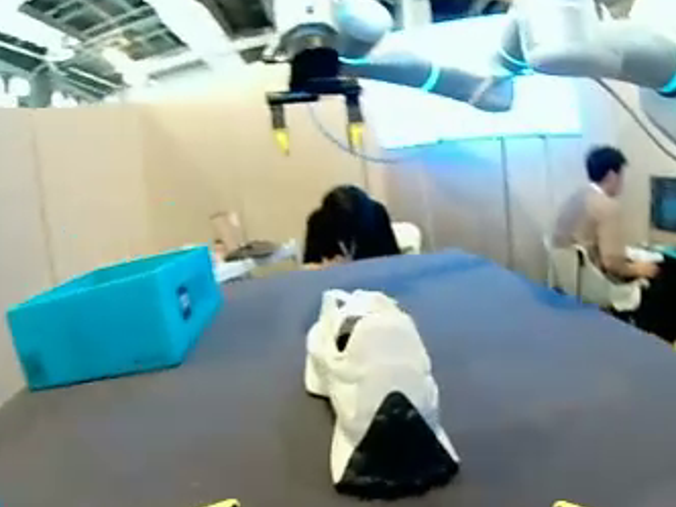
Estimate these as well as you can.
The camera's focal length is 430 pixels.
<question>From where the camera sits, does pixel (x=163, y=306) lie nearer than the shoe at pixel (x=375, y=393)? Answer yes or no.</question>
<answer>no</answer>
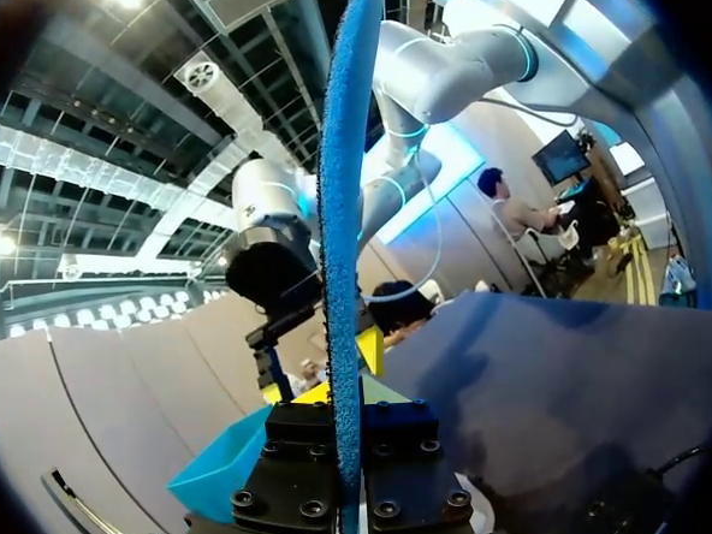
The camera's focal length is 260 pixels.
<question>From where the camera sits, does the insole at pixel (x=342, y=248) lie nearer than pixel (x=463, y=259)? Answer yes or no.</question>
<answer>yes</answer>
